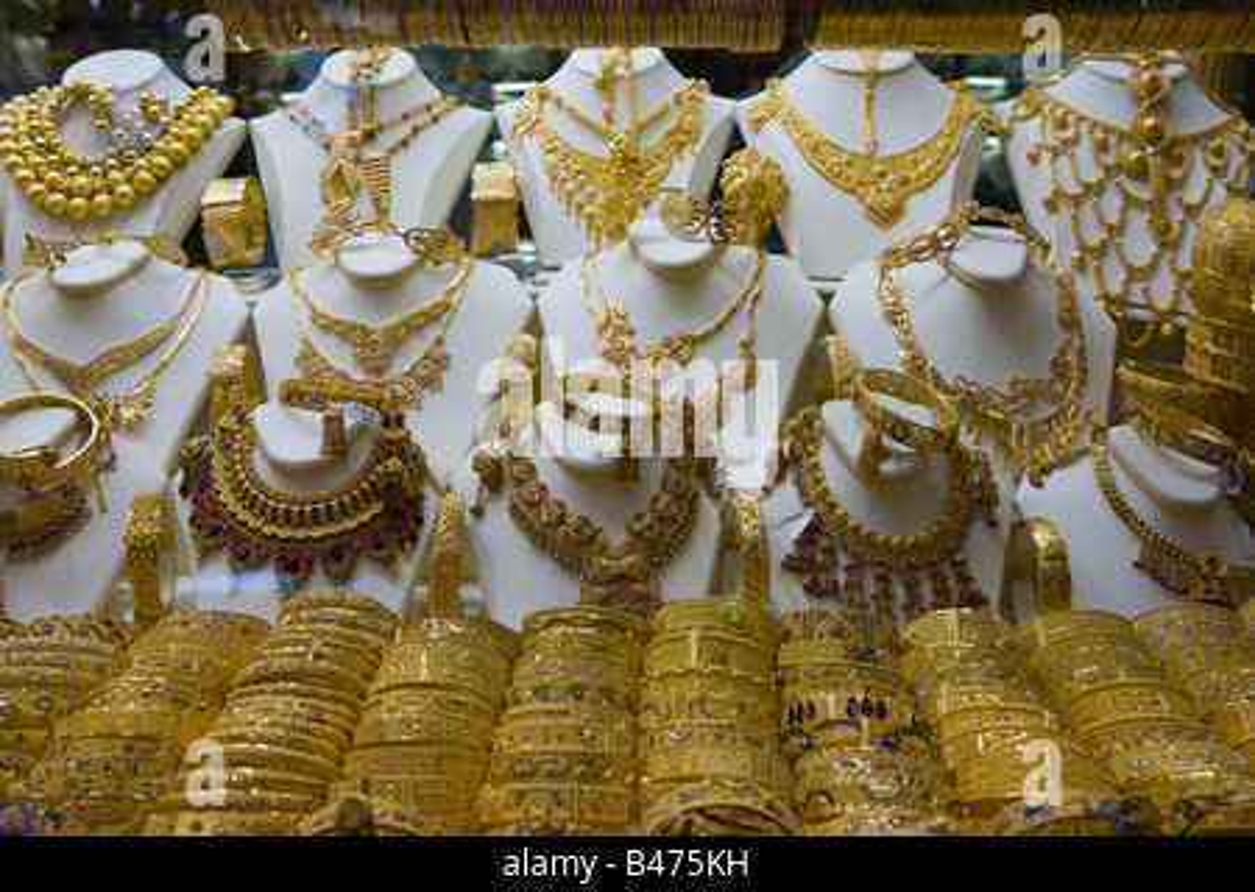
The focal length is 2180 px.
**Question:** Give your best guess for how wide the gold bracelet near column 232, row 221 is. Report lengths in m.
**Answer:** 0.048

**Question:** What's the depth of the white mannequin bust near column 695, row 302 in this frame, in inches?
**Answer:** 64.2

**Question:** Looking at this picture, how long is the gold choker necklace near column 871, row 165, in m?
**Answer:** 0.200

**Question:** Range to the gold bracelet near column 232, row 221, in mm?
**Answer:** 1716

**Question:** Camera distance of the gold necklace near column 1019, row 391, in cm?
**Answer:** 160.4

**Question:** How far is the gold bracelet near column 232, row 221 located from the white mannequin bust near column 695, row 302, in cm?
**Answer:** 37.9

